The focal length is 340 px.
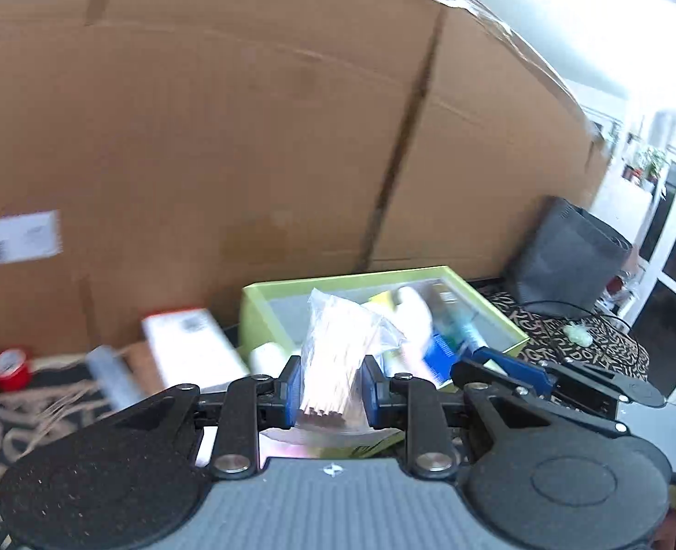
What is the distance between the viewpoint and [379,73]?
12.27 inches

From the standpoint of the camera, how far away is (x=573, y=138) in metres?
0.619

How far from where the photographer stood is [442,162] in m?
0.428

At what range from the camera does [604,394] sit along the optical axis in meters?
0.162

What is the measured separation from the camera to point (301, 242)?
0.382m

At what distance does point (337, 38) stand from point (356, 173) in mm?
154

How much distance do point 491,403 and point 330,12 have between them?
0.323 meters

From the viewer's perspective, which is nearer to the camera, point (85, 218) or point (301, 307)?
point (85, 218)

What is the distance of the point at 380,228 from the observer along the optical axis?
43.9 cm

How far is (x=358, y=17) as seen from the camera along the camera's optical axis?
262mm

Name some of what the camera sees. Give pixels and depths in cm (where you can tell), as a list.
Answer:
- white carton (190, 350): 28.9 cm
- dark bag (567, 258): 61.4 cm
- lime green box (268, 304): 32.3 cm
- blue comb (438, 355)
- large cardboard box (245, 152): 28.9 cm

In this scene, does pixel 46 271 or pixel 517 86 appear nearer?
pixel 46 271

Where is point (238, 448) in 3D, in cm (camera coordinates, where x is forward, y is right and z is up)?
(6.4, -2.1, -3.7)

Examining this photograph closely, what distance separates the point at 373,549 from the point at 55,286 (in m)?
0.334

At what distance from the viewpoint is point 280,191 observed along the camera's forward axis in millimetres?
333

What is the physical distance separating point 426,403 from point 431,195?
16.11 inches

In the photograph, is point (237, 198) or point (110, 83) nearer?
point (110, 83)

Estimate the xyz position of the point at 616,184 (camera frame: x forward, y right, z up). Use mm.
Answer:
(1443, 1614, 530)
